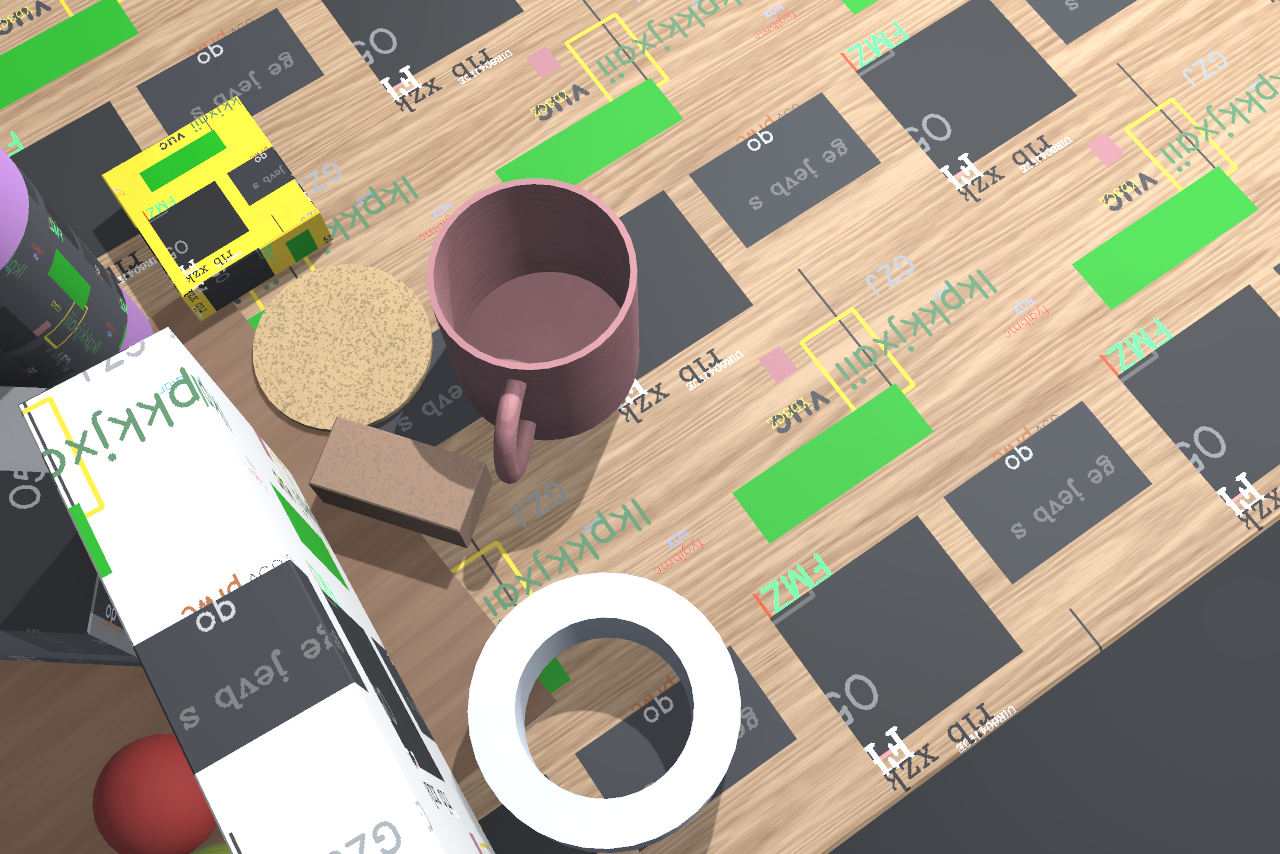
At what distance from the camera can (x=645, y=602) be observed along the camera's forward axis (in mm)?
605

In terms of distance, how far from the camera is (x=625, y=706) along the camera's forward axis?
640 millimetres

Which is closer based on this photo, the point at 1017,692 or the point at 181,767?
the point at 181,767

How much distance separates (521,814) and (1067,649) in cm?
26.3

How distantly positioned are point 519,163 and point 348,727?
0.36m

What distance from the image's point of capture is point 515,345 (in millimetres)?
694

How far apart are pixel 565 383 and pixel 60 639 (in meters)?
0.24

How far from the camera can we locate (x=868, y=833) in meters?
1.49

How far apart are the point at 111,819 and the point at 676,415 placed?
31.0 cm

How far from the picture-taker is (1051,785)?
1508mm

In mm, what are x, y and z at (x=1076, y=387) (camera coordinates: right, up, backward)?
(215, 19, -688)

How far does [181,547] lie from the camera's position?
47.5cm

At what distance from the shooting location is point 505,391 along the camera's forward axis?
1.975 feet

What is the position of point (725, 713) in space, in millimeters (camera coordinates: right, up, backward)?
(36, -121, -589)

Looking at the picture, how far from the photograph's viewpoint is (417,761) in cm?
51.4

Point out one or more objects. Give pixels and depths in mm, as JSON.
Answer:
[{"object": "coaster", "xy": [342, 347], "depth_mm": 692}, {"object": "ball", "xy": [151, 800], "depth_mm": 574}]

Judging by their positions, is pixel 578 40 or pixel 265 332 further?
pixel 578 40

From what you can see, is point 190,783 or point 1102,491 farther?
point 1102,491
